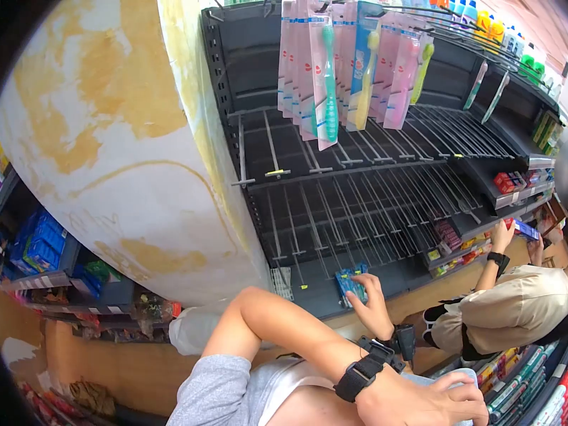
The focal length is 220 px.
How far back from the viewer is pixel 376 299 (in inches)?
14.47

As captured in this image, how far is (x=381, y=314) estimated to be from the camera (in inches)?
13.69

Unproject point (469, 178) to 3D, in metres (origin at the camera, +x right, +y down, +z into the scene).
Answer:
(0.780, -0.161, 0.670)

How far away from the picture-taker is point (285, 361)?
10.11 inches

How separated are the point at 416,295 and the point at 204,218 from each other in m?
1.509

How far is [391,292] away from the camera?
1.439 m

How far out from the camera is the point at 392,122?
0.346 meters

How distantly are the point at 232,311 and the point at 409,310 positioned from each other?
59.22 inches

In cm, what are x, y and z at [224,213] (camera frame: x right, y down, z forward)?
(-13.5, -0.1, 48.0)

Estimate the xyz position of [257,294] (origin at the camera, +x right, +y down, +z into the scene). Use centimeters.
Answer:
(-3.8, 11.1, 28.1)

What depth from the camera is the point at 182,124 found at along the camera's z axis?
0.286 meters

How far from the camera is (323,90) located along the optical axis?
0.248 m

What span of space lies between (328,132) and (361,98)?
0.080 m

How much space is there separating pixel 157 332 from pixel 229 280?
890 millimetres

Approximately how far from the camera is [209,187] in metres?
0.402

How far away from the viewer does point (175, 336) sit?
76.4cm
